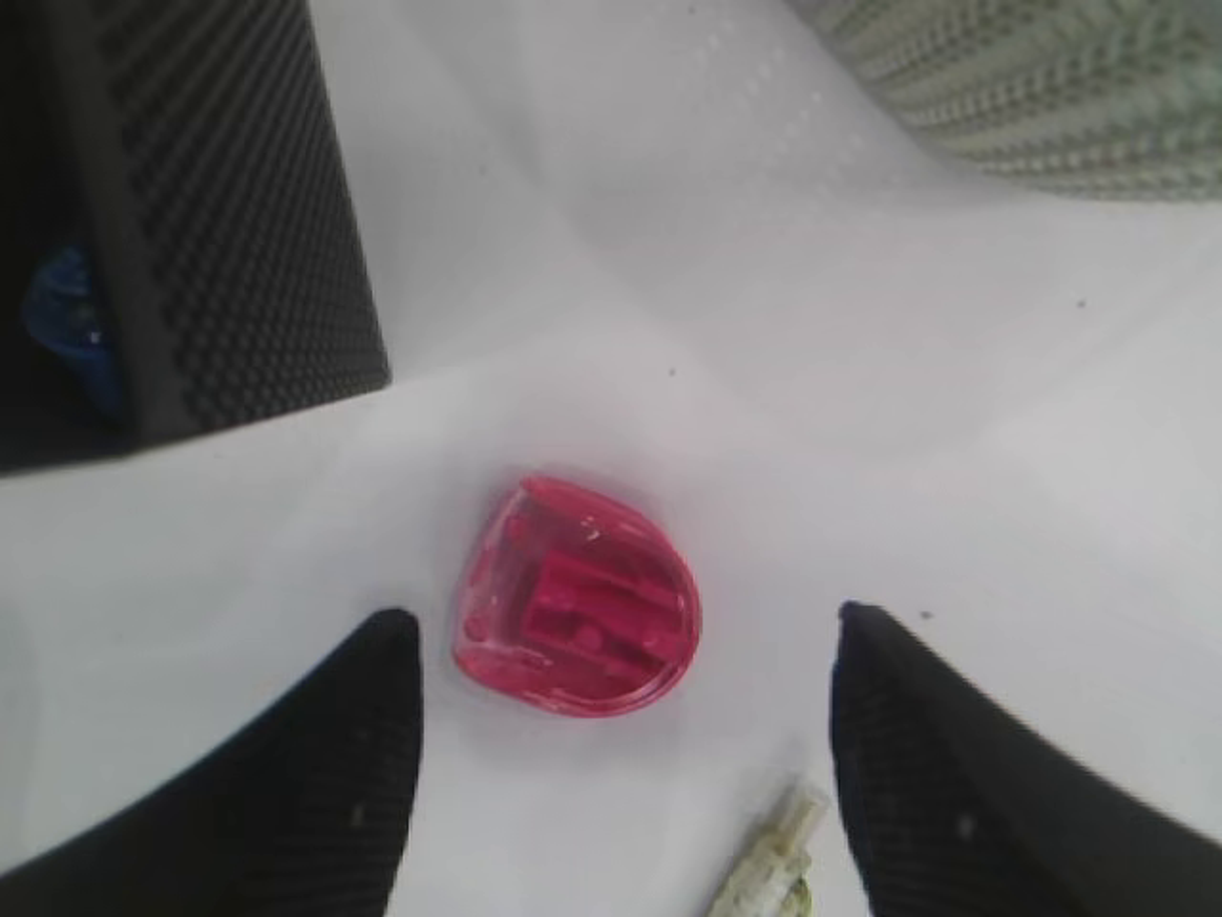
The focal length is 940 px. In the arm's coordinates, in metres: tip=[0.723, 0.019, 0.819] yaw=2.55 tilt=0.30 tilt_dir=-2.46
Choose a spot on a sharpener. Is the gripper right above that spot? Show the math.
Sharpener: at (575, 623)
Where the gripper would land: (605, 599)
Error right in the picture ≈ -0.005 m
Error up in the picture ≈ -0.005 m
Picture right, in the arm's axes = (cos(yaw), sin(yaw)) = (cos(2.55), sin(2.55)) = (-0.830, 0.558)
Picture up, in the arm's axes = (-sin(yaw), cos(yaw)) = (-0.558, -0.830)
Move = error right × picture right + error up × picture up = -0.005 × (-0.830, 0.558) + (-0.005) × (-0.558, -0.830) = (0.007, 0.001) m
Target = tip + move = (0.723, 0.019) + (0.007, 0.001) = (0.730, 0.020) m
Length of the move = √(0.007² + 0.001²) = 0.007 m
Lined up (within 0.02 m)? 0.007 < 0.02, so yes
